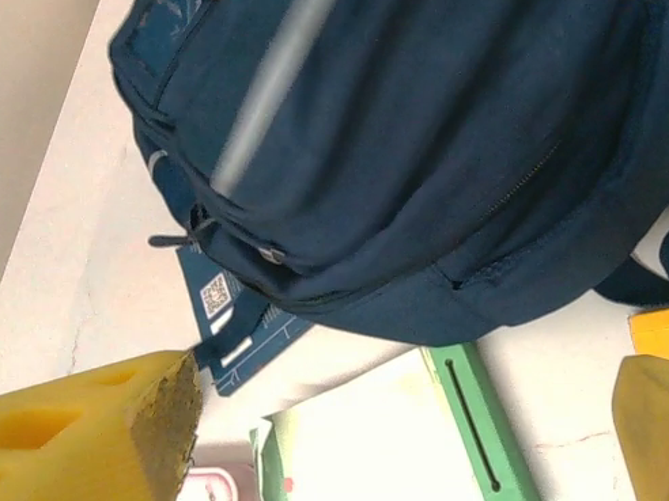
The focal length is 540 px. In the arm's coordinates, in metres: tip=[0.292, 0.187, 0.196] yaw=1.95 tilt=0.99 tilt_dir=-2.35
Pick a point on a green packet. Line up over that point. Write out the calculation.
Green packet: at (415, 433)
Spot straight below the gripper: (615, 401)
Offset right in the picture ≈ -0.095 m
Offset up in the picture ≈ -0.015 m
Picture right, in the arm's axes = (cos(yaw), sin(yaw)) = (cos(1.95), sin(1.95)) = (-0.370, 0.929)
Picture up, in the arm's axes = (-sin(yaw), cos(yaw)) = (-0.929, -0.370)
Move = offset right × picture right + offset up × picture up = -0.095 × (-0.370, 0.929) + (-0.015) × (-0.929, -0.370) = (0.049, -0.083) m
Target = tip + move = (0.292, 0.187) + (0.049, -0.083) = (0.341, 0.104) m
Distance to move = √(0.049² + (-0.083)²) = 0.096 m
Lined up already (within 0.02 m)? 0.096 ≥ 0.02, so no
